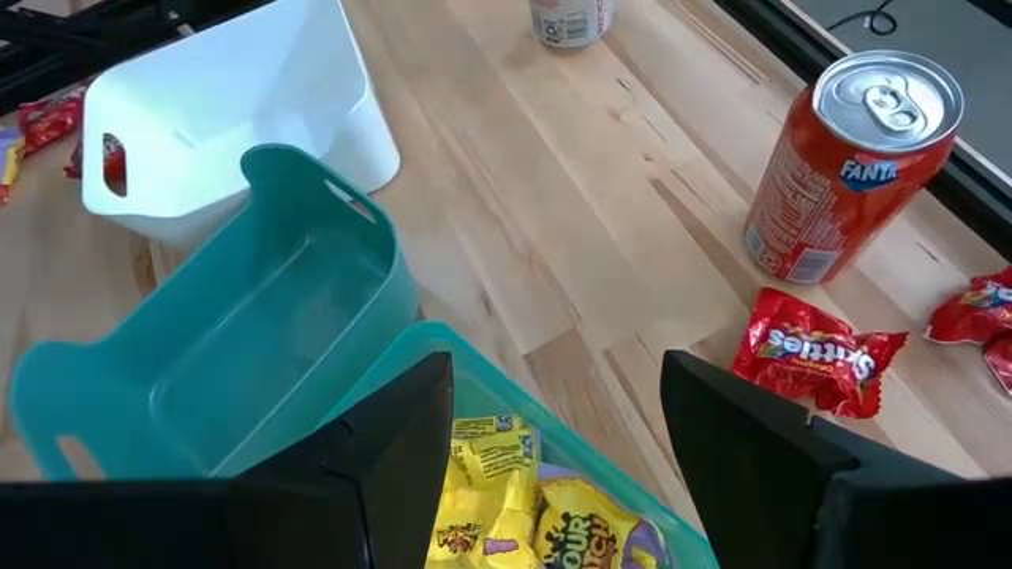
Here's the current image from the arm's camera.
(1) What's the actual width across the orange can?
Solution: about 6.8 cm
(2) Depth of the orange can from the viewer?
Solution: about 21.2 cm
